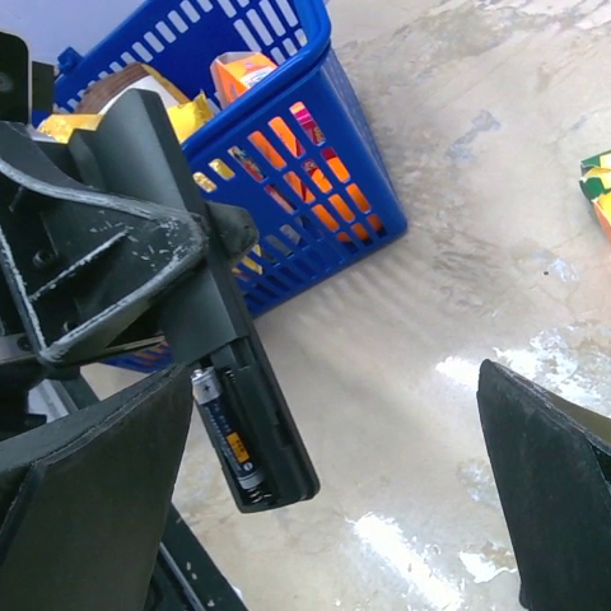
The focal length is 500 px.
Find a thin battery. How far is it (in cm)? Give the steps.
Location: (213, 401)
Opposite edges: (197, 369), (258, 499)
Span in the image = √((258 - 197)² + (499 - 369)²) = 144 px
Real span ≈ 4.8 cm
Distance = focal length · real span / span in the image = 500 · 4.8 / 144 = 16.7 cm
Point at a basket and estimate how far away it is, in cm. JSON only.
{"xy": [320, 222], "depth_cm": 39.9}
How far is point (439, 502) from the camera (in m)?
0.34
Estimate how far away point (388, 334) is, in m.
0.42
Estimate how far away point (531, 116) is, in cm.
43.3
